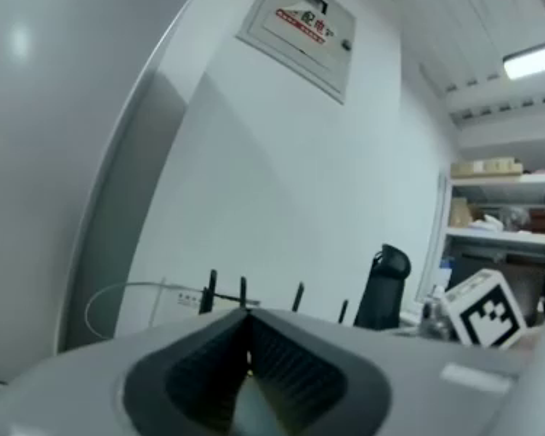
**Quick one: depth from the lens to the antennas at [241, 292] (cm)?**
34.0

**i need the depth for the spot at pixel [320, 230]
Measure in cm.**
75.6

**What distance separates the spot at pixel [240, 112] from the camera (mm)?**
585

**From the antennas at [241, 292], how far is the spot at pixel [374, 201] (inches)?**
29.2

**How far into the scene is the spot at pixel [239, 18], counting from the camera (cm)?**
54.6

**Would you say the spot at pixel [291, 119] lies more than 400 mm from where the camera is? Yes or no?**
yes

